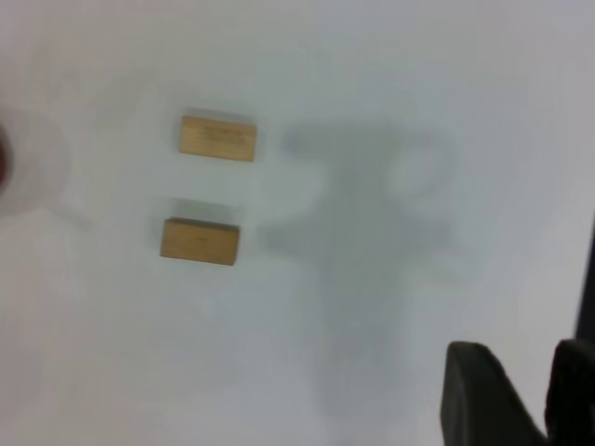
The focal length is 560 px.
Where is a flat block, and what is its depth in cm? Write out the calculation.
Pixel: (218, 138)
Opposite edges: (179, 133), (255, 143)
Size in pixels = √((255 − 179)² + (143 − 133)²) = 77 px
Physical size ≈ 6.4 cm
Distance from the camera = focal length × physical size ÷ size in pixels = 560 × 6.4 ÷ 77 = 46.5 cm
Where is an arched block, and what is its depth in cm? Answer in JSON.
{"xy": [200, 242], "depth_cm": 46.6}
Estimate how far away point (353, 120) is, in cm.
49.5
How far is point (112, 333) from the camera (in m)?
0.495
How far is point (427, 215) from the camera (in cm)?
50.7
